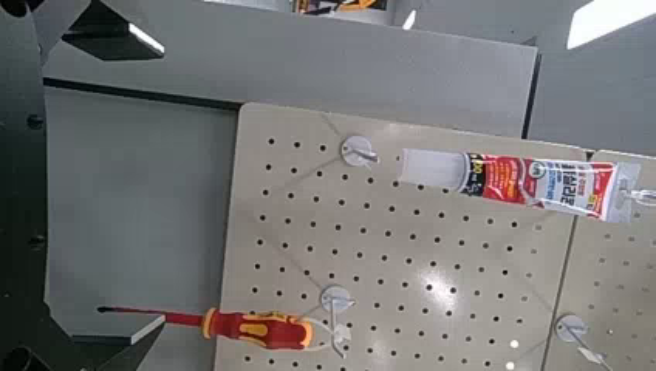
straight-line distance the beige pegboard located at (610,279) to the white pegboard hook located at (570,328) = 76 millimeters
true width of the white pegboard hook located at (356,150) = 36 millimeters
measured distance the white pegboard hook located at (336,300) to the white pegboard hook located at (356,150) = 175 millimeters
